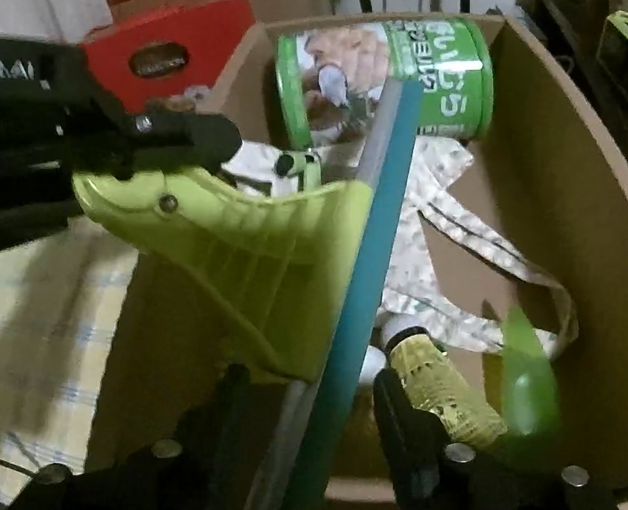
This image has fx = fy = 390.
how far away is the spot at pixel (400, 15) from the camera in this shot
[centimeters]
27.8 centimeters
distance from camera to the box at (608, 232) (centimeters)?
16.0 centimeters
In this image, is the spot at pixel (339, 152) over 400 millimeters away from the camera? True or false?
false
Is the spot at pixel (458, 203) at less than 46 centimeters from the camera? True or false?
true
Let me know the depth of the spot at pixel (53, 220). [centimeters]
13.2 centimeters
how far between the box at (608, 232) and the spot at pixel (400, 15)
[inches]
9.2 inches
